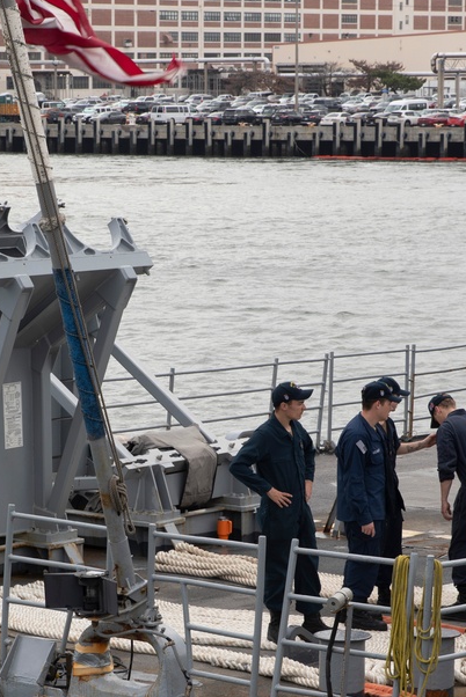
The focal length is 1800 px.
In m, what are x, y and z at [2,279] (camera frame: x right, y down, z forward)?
(-1.29, -0.39, 10.06)

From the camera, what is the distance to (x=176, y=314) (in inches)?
1745

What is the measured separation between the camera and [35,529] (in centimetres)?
1061

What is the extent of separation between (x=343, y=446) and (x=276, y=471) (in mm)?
757

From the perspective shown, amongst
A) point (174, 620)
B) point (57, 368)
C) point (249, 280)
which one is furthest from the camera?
point (249, 280)

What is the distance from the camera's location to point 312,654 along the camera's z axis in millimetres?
9393

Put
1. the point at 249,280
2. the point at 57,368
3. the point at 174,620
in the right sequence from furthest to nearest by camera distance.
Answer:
1. the point at 249,280
2. the point at 57,368
3. the point at 174,620

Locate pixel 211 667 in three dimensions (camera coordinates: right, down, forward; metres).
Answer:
(-0.11, 1.64, 9.18)

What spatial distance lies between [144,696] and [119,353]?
3.60m

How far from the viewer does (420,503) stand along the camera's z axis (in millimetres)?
14342

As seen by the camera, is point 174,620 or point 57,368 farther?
point 57,368

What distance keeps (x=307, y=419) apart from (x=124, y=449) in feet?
37.3

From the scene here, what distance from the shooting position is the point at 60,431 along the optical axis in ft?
38.5

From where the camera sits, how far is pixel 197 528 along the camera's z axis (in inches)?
478

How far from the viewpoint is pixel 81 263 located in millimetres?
10549

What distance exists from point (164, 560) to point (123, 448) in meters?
1.15

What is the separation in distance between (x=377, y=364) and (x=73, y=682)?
2971cm

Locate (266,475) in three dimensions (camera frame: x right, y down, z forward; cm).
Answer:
(18, 68, 964)

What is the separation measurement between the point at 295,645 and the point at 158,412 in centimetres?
1845

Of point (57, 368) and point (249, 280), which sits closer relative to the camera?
point (57, 368)

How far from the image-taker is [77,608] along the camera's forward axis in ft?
30.6

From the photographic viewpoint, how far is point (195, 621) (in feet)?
32.9
